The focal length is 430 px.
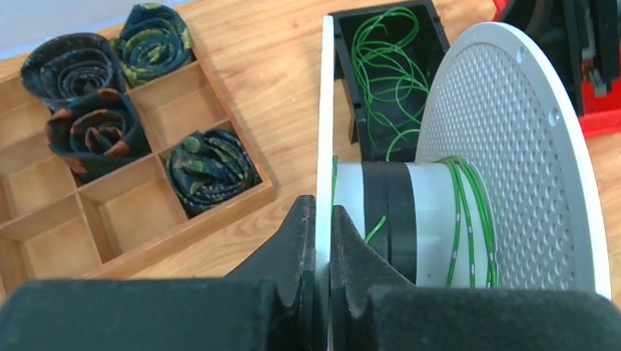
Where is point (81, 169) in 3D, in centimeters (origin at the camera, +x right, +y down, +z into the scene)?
(-22.3, -0.6, 42.6)

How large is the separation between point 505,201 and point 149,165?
0.390 m

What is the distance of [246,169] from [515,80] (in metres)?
0.326

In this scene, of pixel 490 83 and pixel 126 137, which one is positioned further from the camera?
pixel 126 137

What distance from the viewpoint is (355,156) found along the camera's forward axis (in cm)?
49.0

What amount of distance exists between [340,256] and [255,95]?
451 millimetres

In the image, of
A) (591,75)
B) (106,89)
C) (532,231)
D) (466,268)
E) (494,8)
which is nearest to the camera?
(532,231)

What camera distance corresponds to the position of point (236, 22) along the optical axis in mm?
567

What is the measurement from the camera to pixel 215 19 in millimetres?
570

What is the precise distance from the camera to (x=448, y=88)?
0.200 meters

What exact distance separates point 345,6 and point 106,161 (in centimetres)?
35.9

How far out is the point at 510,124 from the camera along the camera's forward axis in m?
0.142

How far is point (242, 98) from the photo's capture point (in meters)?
0.523

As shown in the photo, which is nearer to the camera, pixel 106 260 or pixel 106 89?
pixel 106 260

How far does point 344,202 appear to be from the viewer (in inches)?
6.22

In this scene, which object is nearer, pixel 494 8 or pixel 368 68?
pixel 368 68

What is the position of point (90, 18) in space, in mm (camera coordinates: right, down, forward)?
(-286, -205, 559)

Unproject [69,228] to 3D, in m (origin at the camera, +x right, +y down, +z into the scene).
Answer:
(-0.253, 0.055, 0.462)

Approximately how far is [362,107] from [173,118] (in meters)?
0.228

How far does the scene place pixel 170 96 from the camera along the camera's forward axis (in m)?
0.508

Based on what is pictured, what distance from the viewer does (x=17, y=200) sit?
18.70 inches

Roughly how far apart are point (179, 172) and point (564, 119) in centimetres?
35.2

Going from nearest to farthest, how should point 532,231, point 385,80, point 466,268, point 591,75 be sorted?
point 532,231, point 466,268, point 591,75, point 385,80
